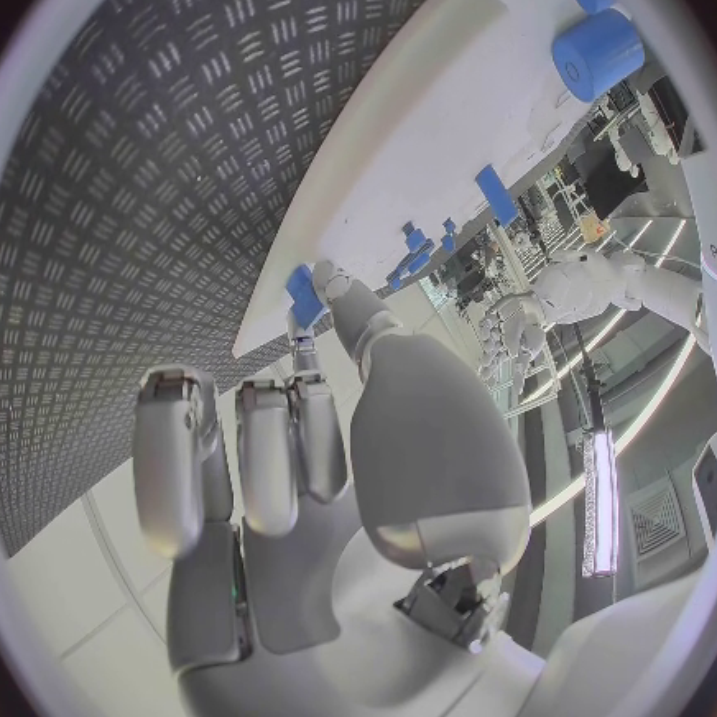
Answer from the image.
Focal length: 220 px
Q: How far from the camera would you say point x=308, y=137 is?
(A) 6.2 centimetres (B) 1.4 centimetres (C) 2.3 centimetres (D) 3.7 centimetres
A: (A)
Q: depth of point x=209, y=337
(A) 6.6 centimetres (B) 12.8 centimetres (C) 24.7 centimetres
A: (B)
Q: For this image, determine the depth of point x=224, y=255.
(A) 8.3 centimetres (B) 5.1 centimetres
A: (A)
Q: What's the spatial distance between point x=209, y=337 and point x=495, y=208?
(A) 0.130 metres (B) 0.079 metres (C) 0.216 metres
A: (C)
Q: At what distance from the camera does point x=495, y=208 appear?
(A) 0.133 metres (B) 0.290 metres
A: (A)
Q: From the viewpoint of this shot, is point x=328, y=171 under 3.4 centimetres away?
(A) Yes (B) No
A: (B)
